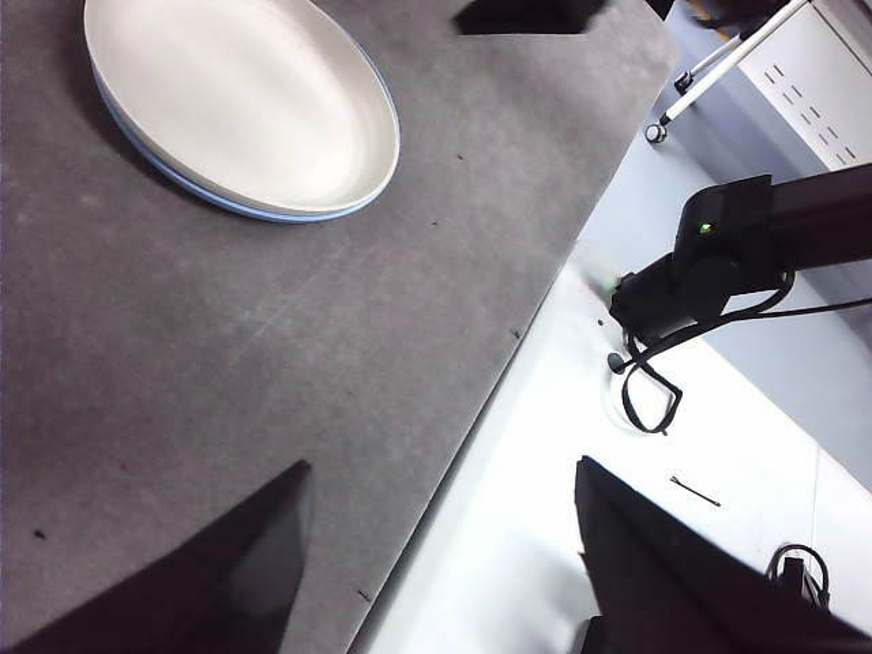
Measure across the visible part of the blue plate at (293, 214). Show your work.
Real size ≈ 19.6 cm
Opposite edges: (109, 111), (395, 111)
Size in the image = 395 − 109 = 286 px
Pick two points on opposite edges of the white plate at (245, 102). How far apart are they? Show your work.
Real size ≈ 19.6 cm
Opposite edges: (109, 111), (395, 111)
Size in the image = 395 − 109 = 286 px
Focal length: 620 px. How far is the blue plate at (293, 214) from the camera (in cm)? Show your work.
Depth = focal length × real size ÷ size in the image = 620 × 19.6 ÷ 286 = 42.5 cm
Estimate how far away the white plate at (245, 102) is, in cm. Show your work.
Depth = focal length × real size ÷ size in the image = 620 × 19.6 ÷ 286 = 42.5 cm
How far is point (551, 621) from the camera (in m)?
0.391
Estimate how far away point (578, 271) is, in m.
0.541
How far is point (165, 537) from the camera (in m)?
0.298
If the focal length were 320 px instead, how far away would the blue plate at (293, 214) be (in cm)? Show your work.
Depth = focal length × real size ÷ size in the image = 320 × 19.6 ÷ 286 = 21.9 cm
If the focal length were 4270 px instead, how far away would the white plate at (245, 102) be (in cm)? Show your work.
Depth = focal length × real size ÷ size in the image = 4270 × 19.6 ÷ 286 = 292.6 cm
